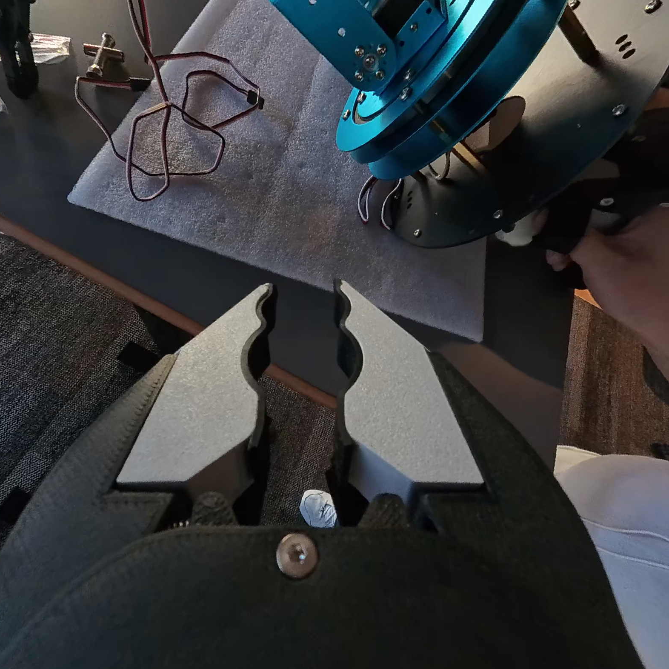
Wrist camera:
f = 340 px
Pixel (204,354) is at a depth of 9 centimeters.
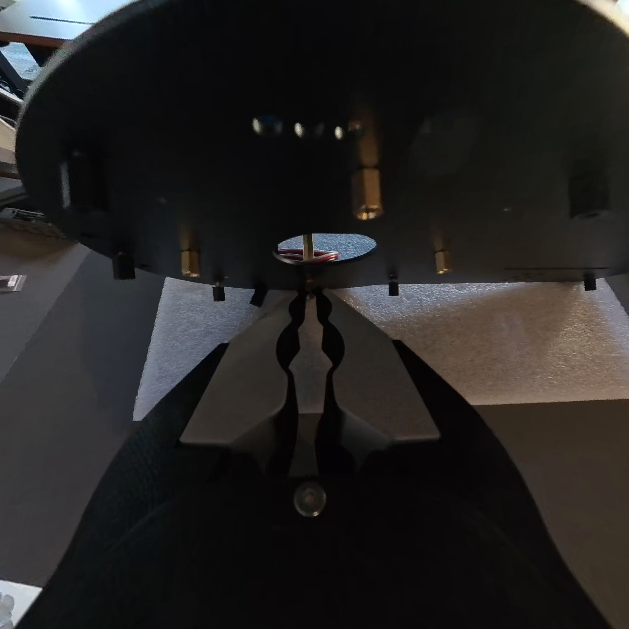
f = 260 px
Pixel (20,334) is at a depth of 52 centimeters.
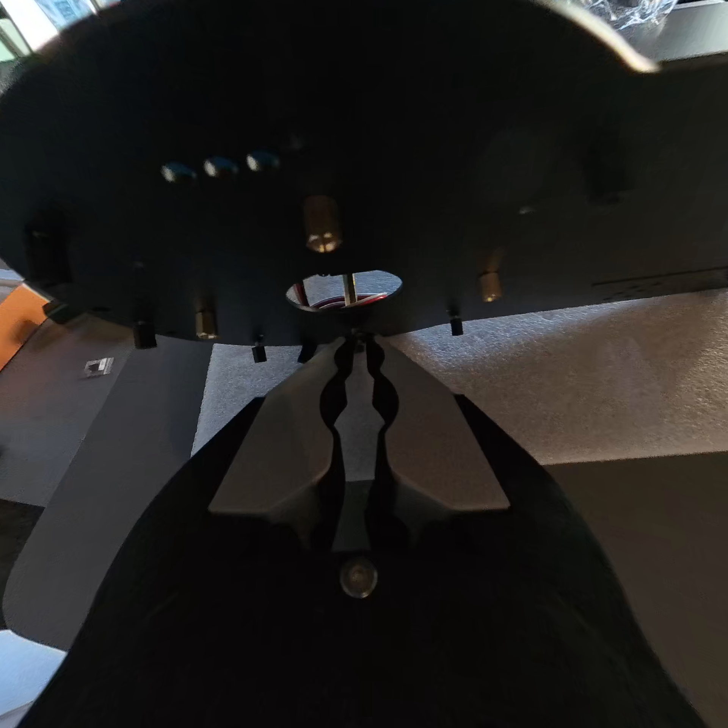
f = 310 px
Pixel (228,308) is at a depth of 10 centimeters.
